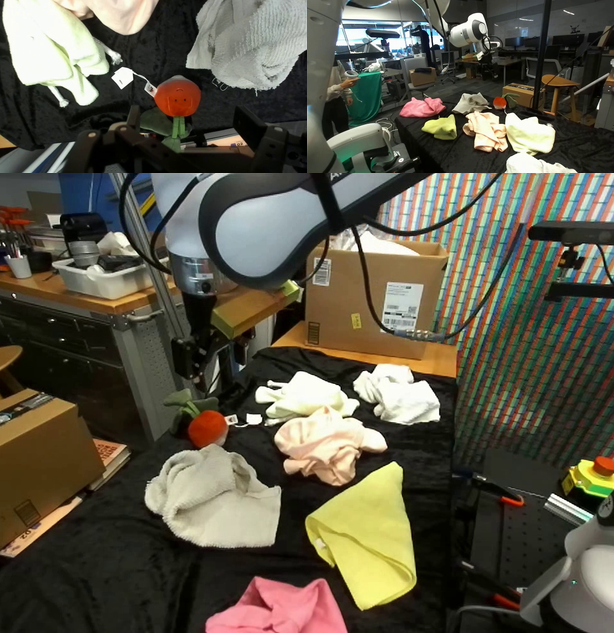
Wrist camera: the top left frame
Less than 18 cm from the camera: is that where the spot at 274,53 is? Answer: no
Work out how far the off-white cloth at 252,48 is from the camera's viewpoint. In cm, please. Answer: 21.3 cm
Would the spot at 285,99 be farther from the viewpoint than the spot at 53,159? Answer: no
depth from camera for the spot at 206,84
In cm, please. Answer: 34.4 cm
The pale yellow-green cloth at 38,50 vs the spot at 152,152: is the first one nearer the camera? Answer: no
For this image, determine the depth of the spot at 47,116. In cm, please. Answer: 43.6 cm
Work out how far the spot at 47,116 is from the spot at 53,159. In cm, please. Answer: 70.9 cm
